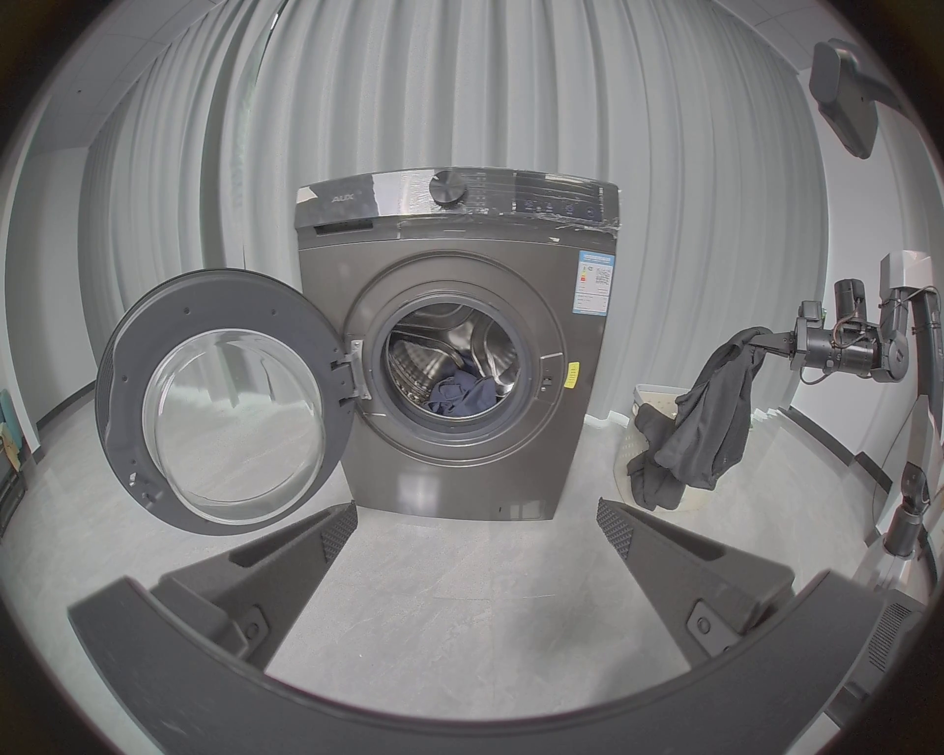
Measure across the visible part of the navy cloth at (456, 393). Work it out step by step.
True size: about 17.6 cm
Edges: (430, 393), (495, 393)
Size in the image = 495 - 430 = 65 px
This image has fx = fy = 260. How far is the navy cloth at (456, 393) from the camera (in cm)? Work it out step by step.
Distance = focal length * true size / size in the image = 260 * 17.6 / 65 = 70.4 cm
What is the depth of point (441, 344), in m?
0.792
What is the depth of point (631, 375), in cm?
112.6
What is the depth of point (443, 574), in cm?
54.3
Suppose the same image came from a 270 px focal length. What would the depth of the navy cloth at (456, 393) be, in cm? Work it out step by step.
Distance = focal length * true size / size in the image = 270 * 17.6 / 65 = 73.1 cm
